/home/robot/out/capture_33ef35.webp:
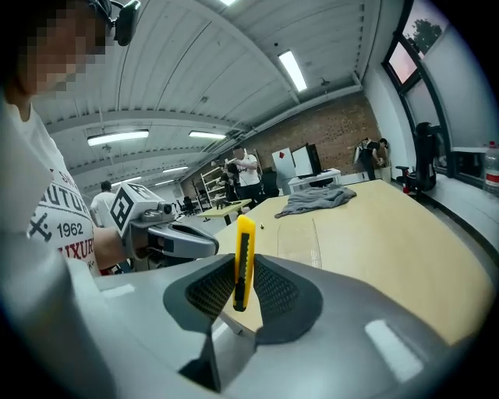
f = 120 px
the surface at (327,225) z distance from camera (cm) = 41
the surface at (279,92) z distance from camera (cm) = 234
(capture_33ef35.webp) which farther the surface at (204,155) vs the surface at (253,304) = surface at (204,155)
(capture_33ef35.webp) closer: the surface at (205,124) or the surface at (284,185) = surface at (205,124)
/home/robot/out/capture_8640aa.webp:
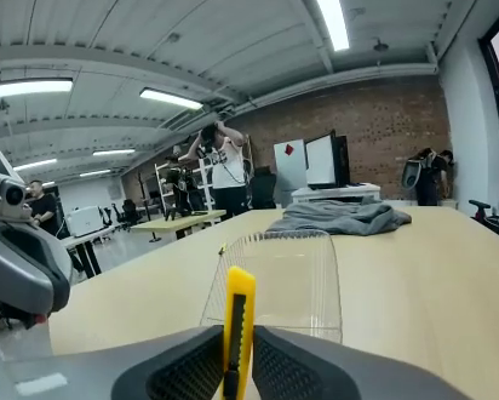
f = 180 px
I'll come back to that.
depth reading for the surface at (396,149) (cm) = 281
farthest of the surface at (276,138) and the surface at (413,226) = surface at (276,138)
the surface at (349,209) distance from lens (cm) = 67
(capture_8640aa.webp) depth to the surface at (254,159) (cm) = 446
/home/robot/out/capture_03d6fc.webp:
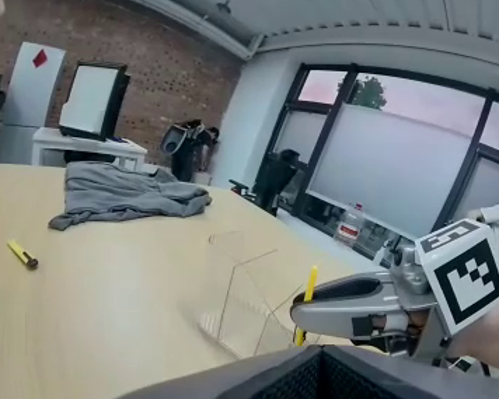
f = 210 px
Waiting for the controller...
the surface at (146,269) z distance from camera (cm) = 34
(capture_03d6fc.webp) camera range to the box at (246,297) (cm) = 20
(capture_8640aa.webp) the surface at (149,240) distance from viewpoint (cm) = 407
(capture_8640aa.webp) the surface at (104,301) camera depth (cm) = 28
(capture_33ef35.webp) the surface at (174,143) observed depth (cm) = 337
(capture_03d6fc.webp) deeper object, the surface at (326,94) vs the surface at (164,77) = surface at (164,77)
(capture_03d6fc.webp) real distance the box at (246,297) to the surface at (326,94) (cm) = 327
